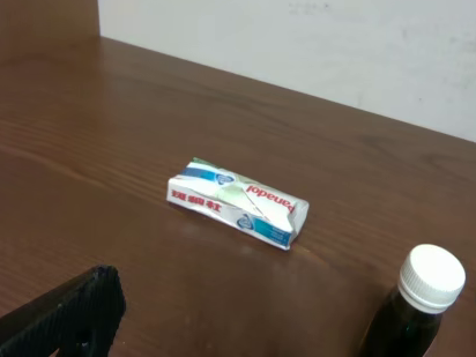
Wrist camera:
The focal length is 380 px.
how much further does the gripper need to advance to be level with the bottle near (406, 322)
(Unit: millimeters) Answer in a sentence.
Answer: The approach depth from the fingertips to the bottle near (406, 322) is about 62 millimeters.
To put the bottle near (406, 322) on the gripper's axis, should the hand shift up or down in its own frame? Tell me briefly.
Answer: It's down.
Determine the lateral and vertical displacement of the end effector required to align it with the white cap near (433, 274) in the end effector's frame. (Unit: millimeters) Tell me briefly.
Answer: Go 70 millimeters to the right and 63 millimeters down.
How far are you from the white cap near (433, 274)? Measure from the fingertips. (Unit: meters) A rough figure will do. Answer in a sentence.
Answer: Measured at the fingertips, my distance to the white cap near (433, 274) is 0.12 meters.
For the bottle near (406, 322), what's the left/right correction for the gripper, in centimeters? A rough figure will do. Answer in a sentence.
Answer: In the left-right direction, the bottle near (406, 322) is displaced from the claw by 6 centimeters to the right.
